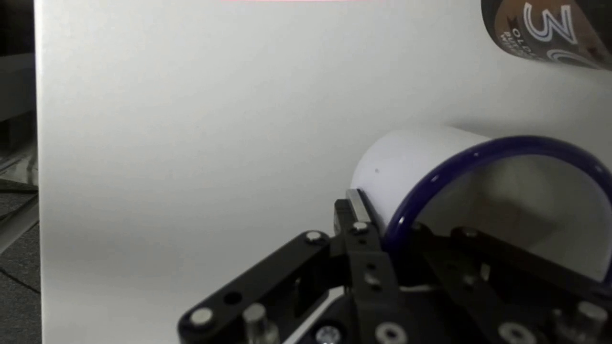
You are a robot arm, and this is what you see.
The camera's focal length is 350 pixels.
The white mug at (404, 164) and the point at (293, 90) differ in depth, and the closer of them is the white mug at (404, 164).
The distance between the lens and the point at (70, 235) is 24cm.
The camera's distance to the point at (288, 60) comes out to 21cm.
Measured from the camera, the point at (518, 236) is 18cm away.
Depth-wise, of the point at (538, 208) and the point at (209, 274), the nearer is the point at (538, 208).
